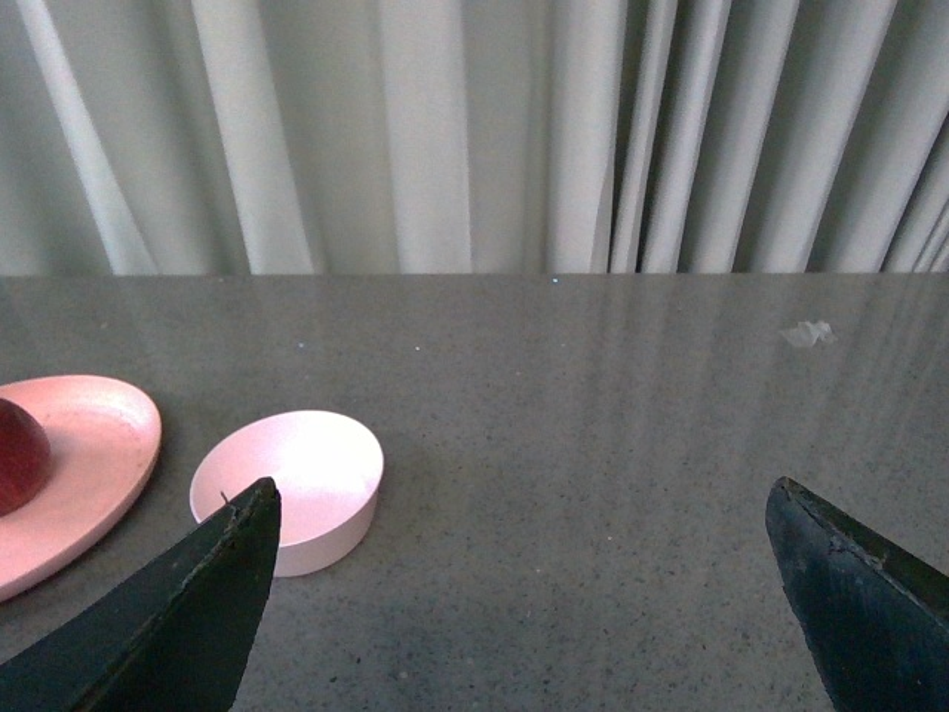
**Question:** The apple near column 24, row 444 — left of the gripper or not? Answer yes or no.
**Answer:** yes

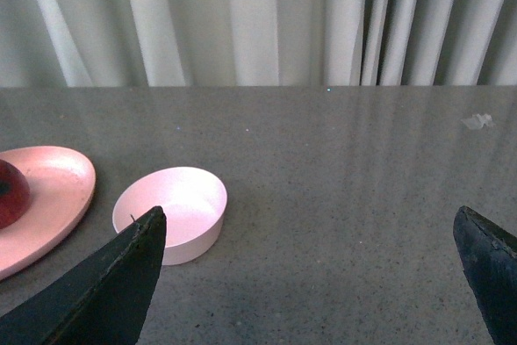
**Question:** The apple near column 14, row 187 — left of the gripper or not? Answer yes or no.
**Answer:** yes

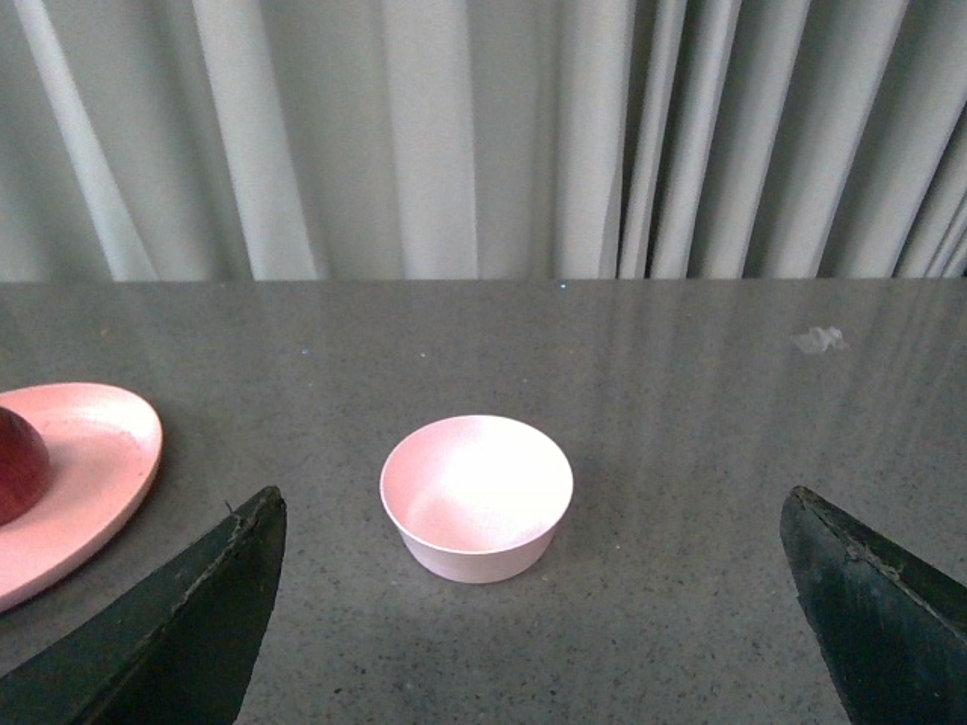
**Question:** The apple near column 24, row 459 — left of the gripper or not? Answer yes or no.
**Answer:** yes

